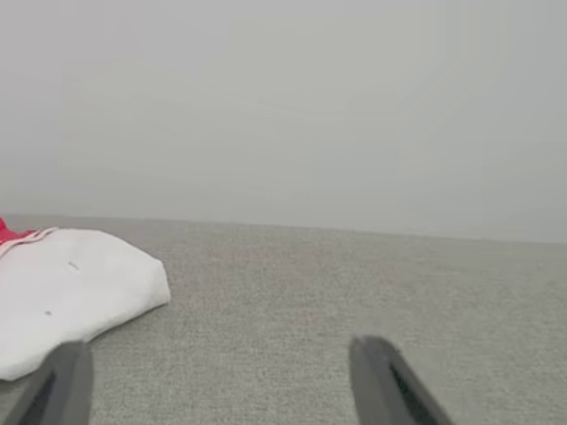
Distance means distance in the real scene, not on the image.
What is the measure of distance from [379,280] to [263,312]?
0.076 metres

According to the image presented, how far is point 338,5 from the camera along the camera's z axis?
0.499 metres

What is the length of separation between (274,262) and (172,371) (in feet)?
0.369

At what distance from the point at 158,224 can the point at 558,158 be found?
35.9 cm

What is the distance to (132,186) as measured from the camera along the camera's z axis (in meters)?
0.542

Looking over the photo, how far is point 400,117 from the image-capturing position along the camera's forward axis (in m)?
0.544

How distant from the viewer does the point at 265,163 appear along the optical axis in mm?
547

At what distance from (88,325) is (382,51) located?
33.2 cm

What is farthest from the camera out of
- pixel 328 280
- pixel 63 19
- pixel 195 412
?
pixel 63 19

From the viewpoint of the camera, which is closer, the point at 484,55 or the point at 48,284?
the point at 48,284

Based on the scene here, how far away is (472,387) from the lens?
0.296m

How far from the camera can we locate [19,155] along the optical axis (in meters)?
0.524

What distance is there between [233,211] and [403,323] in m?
0.255

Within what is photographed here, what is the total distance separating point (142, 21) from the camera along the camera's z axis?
0.488m

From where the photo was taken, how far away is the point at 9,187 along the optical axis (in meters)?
0.536

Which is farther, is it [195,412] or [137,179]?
[137,179]

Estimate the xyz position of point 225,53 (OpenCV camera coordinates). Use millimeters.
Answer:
(-46, -121, 504)

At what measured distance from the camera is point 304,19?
50.0 centimetres

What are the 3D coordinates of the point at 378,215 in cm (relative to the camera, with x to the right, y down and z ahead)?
(8.1, 0.3, 58.0)

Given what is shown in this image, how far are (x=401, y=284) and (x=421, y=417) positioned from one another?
289 millimetres

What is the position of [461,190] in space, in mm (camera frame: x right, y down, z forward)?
(152, -18, 582)

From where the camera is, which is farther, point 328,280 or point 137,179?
point 137,179

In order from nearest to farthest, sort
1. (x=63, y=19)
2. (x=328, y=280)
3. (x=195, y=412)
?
1. (x=195, y=412)
2. (x=328, y=280)
3. (x=63, y=19)
